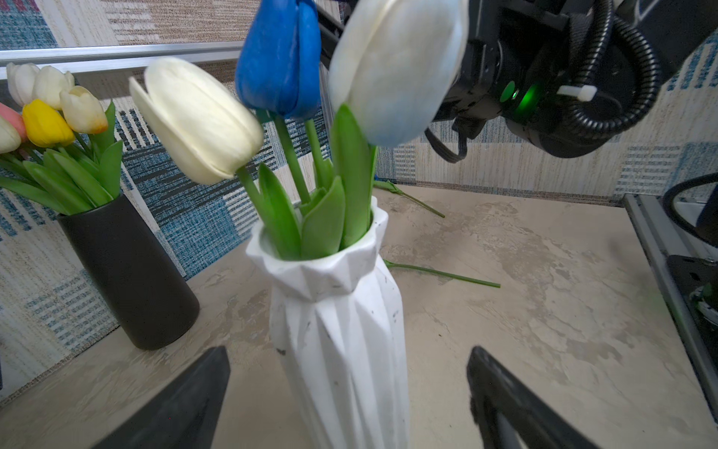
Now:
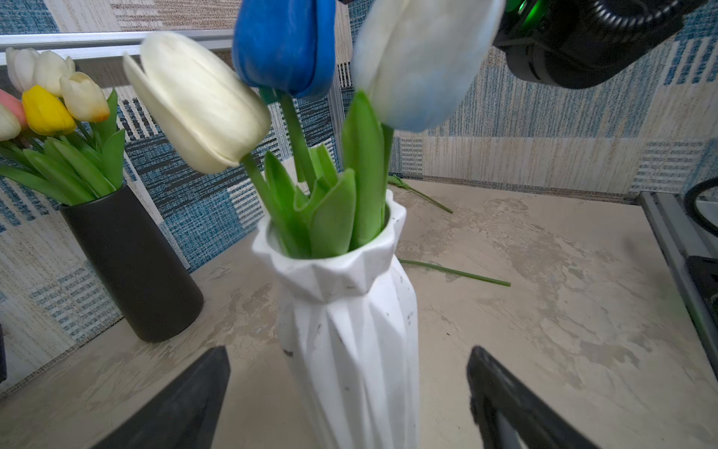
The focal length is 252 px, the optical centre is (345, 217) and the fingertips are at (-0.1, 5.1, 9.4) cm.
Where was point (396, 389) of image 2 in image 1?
[384, 384]
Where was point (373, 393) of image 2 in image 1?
[361, 387]
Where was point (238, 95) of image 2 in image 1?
[233, 115]
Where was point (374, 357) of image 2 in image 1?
[361, 352]
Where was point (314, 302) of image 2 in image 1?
[304, 301]
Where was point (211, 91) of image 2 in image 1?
[208, 112]
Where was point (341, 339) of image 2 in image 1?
[329, 335]
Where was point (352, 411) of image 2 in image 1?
[341, 405]
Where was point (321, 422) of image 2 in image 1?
[313, 417]
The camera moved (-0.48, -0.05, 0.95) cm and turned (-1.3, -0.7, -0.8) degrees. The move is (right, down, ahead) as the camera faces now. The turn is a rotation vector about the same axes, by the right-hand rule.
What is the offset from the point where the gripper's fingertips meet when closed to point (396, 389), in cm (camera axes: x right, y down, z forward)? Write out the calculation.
In image 1: (384, 384)
Lens distortion: small
Without the rotation = (384, 384) rotated by (1.3, 0.7, 0.8) degrees = (384, 377)
Shift in x = 384 - 396 = -12 px
Pixels from centre = 384 - 345 = 39 px
Depth = (focal length · move right - pixels from centre · move ahead) / shift = (252 · (-0.48) - 39 · 0.95) / (-12) = (-120.96 - 37.05) / (-12) = -158.01 / (-12) = 13.2 cm
Right of the camera ≈ 2.7 cm
Down from the camera ≈ 8.5 cm
From the fingertips = (right, down, depth) - fingertips = (2.7, 8.5, 13.2) - (-0.1, 5.1, 9.4) = (2.8, 3.4, 3.8) cm
Would closing now pinch that exact spot? no
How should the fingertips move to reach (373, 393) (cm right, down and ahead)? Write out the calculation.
In image 1: (361, 387)
Lens distortion: small
Without the rotation = (361, 387) rotated by (1.3, 0.7, 0.8) degrees = (362, 379)
Shift in y = 379 - 393 = -14 px
Pixels from centre = 379 - 217 = 162 px
Depth = (focal length · move down - pixels from centre · move ahead) / shift = (252 · (-0.05) - 162 · 0.95) / (-14) = (-12.6 - 153.9) / (-14) = -166.5 / (-14) = 11.9 cm
Right of the camera ≈ 1.3 cm
Down from the camera ≈ 7.8 cm
From the fingertips = (right, down, depth) - fingertips = (1.3, 7.8, 11.9) - (-0.1, 5.1, 9.4) = (1.4, 2.7, 2.5) cm
Would closing now pinch that exact spot? no
